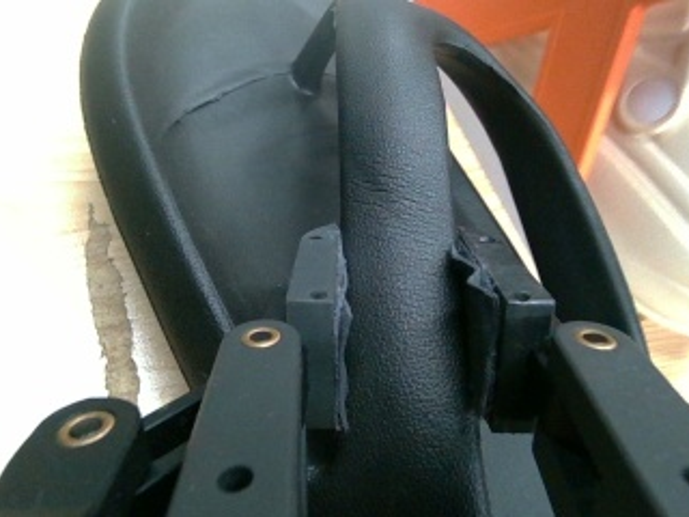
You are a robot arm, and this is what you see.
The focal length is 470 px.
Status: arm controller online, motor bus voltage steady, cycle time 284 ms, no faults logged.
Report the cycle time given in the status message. 284 ms
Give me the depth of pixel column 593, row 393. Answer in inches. 2.4
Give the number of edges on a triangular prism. Nine edges
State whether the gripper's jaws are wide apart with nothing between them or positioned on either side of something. The jaws are positioned on either side of a black, leathery strap.
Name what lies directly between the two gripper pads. A black textured strap
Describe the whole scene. A black gripper with brass-coloured rings at its joints reaches toward a smooth black object with a thick, curved strap. The object rests on a light wooden surface with a worn or stained patch on the left. Something orange and a pale, translucent item are visible in the upper right.
